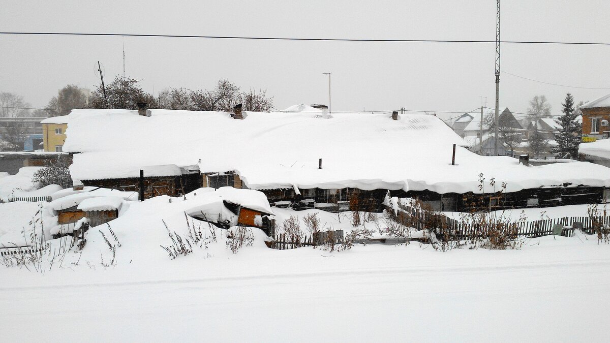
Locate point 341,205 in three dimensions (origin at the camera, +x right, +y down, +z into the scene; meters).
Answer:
(1.37, 1.26, 12.95)

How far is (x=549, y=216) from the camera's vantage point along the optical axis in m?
11.7

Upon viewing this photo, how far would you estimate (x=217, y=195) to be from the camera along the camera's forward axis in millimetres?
8633

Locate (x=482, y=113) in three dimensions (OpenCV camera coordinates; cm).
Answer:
(1902, -622, 3691)

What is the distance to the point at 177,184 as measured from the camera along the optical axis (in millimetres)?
16781

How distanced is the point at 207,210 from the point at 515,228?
6.92 metres

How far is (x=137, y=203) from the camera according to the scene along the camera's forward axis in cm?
928

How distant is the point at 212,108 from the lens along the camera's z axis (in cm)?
3569

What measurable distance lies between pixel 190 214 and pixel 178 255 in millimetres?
1478

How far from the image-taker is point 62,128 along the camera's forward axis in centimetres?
3494

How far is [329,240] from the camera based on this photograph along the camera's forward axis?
7246 mm

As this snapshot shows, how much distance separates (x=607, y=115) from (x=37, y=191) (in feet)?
140

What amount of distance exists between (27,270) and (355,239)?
6.17m

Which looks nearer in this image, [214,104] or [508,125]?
[214,104]

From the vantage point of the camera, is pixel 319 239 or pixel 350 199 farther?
pixel 350 199

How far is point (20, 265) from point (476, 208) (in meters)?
12.2

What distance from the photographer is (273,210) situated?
38.2ft

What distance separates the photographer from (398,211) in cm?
1068

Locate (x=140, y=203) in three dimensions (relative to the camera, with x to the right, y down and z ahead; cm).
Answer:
(-446, 87, 929)

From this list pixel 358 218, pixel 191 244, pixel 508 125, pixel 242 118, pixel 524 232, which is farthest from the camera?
pixel 508 125

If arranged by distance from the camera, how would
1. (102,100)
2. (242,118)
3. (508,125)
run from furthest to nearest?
(508,125) > (102,100) > (242,118)

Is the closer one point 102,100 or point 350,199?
point 350,199

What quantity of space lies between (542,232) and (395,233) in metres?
3.69
